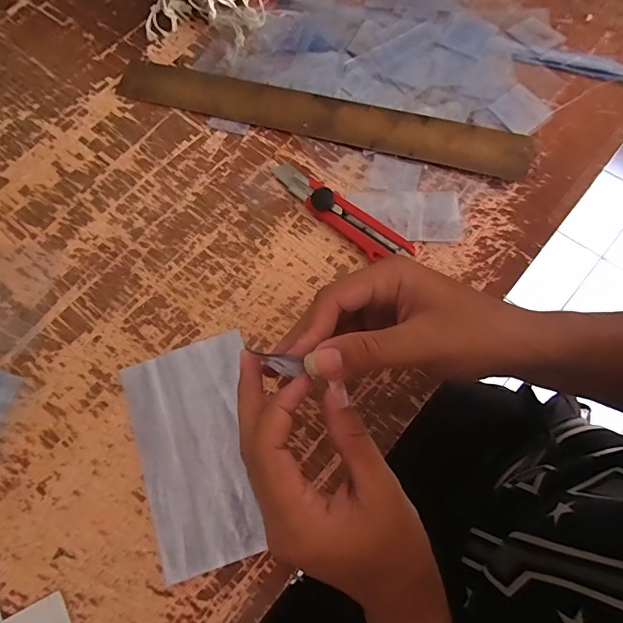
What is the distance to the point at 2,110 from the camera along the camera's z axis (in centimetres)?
46.2

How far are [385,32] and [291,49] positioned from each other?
4.19 inches

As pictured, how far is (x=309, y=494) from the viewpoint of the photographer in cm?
21.2

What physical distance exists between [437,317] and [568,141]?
12.20 inches

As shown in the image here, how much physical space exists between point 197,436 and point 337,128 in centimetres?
32.5

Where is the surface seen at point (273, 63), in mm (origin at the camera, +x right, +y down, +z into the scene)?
(-41, -272, 455)

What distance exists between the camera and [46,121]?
0.454 metres

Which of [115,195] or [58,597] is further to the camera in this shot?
[115,195]

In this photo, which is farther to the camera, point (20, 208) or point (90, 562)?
point (20, 208)

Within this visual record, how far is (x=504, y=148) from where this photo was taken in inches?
15.77

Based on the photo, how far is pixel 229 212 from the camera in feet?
1.332

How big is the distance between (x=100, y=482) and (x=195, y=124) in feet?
1.169

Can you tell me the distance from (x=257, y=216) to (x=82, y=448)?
253 millimetres

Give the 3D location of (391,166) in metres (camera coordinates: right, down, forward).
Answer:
(0.080, -0.144, 0.415)

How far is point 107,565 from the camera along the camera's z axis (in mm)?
311

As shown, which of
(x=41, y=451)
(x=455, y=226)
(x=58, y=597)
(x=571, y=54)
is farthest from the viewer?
(x=571, y=54)

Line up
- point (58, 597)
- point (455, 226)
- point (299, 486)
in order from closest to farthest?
point (299, 486) < point (58, 597) < point (455, 226)

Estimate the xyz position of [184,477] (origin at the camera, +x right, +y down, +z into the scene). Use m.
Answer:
(-0.100, 0.130, 0.326)

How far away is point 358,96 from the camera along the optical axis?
432 mm

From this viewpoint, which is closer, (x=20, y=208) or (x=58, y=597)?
(x=58, y=597)

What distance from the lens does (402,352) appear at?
23.0 centimetres

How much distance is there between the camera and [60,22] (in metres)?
0.509

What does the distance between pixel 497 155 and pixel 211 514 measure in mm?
406
